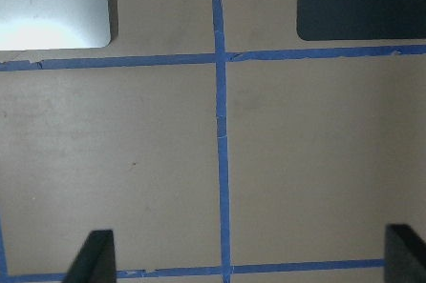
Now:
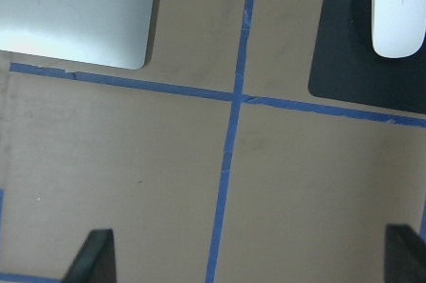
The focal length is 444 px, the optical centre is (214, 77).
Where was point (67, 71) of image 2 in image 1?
[32, 62]
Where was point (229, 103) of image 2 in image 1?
[213, 65]
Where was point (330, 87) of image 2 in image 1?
[322, 27]
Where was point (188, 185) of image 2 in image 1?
[186, 158]
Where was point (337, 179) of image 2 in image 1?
[345, 125]
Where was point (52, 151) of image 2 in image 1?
[35, 147]
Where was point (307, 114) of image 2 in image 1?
[300, 62]
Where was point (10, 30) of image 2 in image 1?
out of view
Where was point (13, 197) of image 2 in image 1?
[8, 201]
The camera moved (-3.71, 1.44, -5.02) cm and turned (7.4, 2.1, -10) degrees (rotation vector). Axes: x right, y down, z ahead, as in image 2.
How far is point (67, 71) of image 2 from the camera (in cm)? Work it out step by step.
Match in image 1: (32, 62)
Lens distortion: small
With the camera's turn undone = (32, 62) rotated by (-7.4, -2.1, 10) degrees = (13, 86)
Parallax in x = 13 - 67 = -54 px
Pixels from centre = 13 - 214 = -201 px
Depth = (focal length * move right - pixels from centre * move ahead) / parallax = (444 * (-3.71) - (-201) * (-5.02)) / (-54) = (-1647.24 - 1009.02) / (-54) = -2656.26 / (-54) = 49.2 cm
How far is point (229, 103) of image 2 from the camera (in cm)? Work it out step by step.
Match in image 1: (213, 65)
Lens distortion: small
With the camera's turn undone = (213, 65) rotated by (-7.4, -2.1, 10) degrees = (194, 121)
Parallax in x = 194 - 229 = -35 px
Pixels from centre = 194 - 214 = -20 px
Depth = (focal length * move right - pixels from centre * move ahead) / parallax = (444 * (-3.71) - (-20) * (-5.02)) / (-35) = (-1647.24 - 100.4) / (-35) = -1747.64 / (-35) = 49.9 cm
